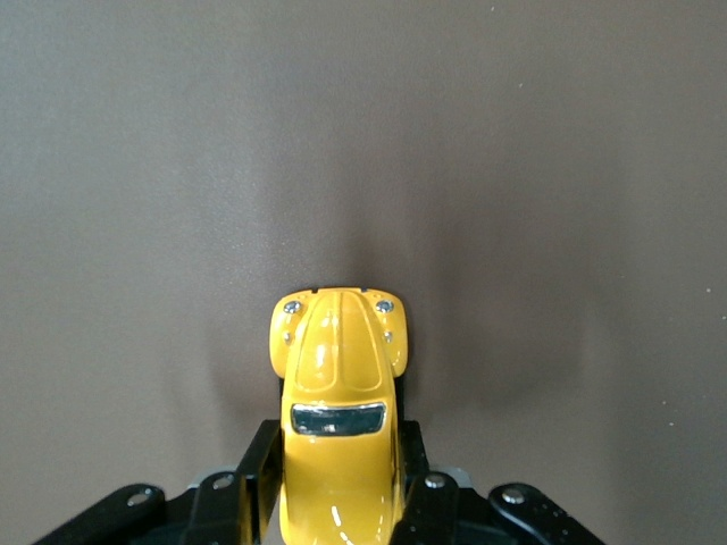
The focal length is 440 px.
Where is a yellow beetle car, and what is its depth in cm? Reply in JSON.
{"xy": [339, 345], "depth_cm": 14.7}
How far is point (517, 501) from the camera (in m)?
0.104
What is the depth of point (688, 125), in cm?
16.4
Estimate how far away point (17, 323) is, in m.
0.166
